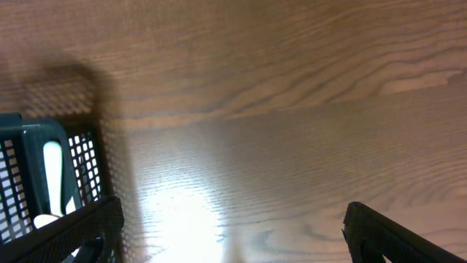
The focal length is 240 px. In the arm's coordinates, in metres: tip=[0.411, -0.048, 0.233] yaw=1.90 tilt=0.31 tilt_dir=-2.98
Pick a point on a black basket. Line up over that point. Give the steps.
Black basket: at (25, 134)
Going straight down, the gripper lands at: (223, 134)
Gap right in the picture ~ -0.270 m
Gap up in the picture ~ 0.000 m
Picture right, in the arm's axes = (cos(yaw), sin(yaw)) = (cos(1.90), sin(1.90)) = (-0.323, 0.946)
Picture up, in the arm's axes = (-sin(yaw), cos(yaw)) = (-0.946, -0.323)
Move = gap right * picture right + gap up * picture up = -0.270 * (-0.323, 0.946) + 0.000 * (-0.946, -0.323) = (0.087, -0.255) m
Target = tip + move = (0.411, -0.048) + (0.087, -0.255) = (0.498, -0.303) m
Distance to move = sqrt(0.087**2 + (-0.255)**2) = 0.269 m
Lined up before moving (within 0.02 m)? 0.269 >= 0.02, so no
